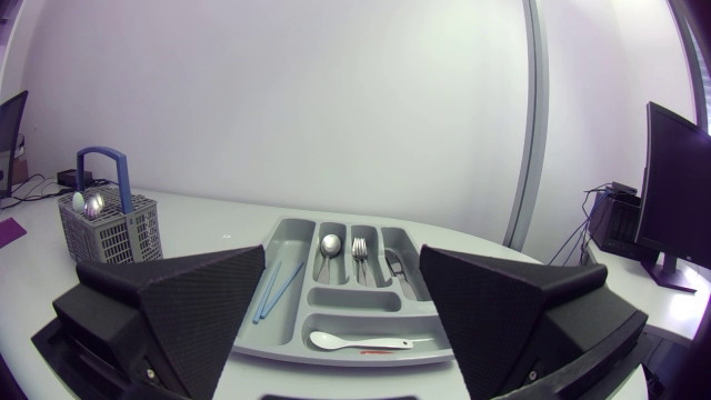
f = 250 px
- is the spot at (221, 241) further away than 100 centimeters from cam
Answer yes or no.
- No.
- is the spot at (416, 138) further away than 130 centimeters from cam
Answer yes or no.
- No.
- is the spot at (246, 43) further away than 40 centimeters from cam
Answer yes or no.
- Yes.
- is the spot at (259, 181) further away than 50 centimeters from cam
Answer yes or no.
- Yes.
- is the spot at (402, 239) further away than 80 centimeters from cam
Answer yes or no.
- No.
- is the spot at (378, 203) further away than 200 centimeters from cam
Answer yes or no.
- No.
